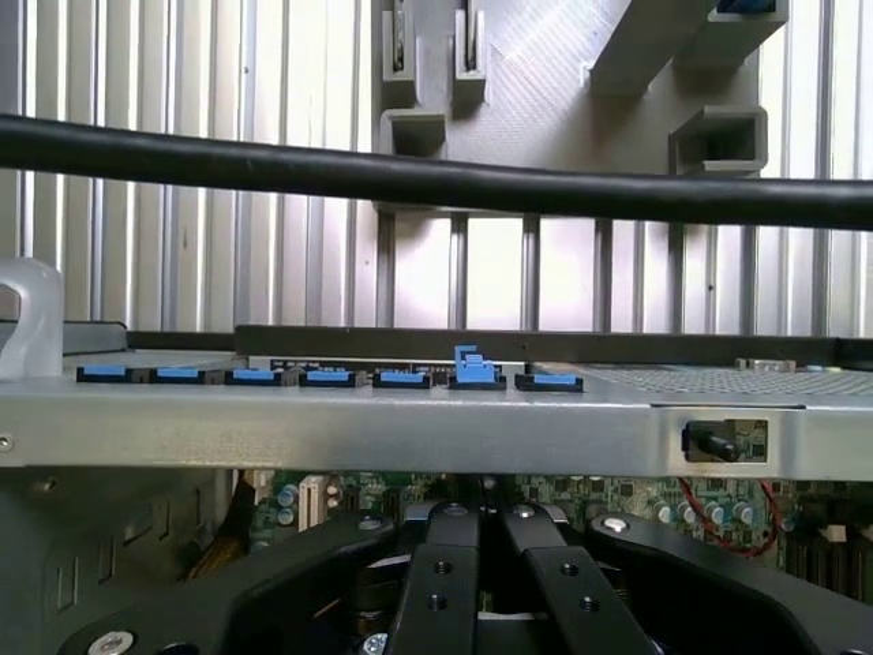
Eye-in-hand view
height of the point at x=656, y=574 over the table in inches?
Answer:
7.7 inches
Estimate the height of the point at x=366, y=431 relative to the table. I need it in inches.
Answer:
6.7 inches
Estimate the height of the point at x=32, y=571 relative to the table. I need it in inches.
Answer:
6.0 inches
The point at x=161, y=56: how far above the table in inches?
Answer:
0.0 inches
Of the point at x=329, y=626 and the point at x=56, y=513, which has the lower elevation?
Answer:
The point at x=56, y=513
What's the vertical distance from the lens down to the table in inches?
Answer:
11.5 inches
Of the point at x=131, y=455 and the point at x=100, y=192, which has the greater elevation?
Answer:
The point at x=131, y=455
